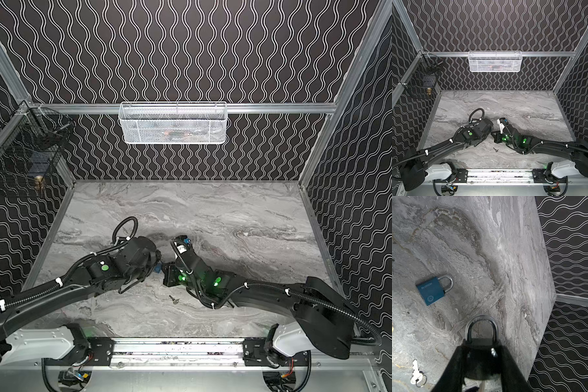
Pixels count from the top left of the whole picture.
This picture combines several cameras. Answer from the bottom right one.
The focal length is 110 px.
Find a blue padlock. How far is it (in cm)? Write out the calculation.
Position in the image: (432, 290)
Edges: (421, 296), (452, 279)
Size in the image = √((452 - 421)² + (296 - 279)²) = 35 px
Actual size ≈ 6.3 cm
Distance from the camera = focal length · actual size / size in the image = 110 · 6.3 / 35 = 19.8 cm
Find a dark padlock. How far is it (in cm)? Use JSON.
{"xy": [481, 362], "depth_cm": 8.2}
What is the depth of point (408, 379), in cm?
19.2
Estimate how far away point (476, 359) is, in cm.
8.2
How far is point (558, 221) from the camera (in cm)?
45.7
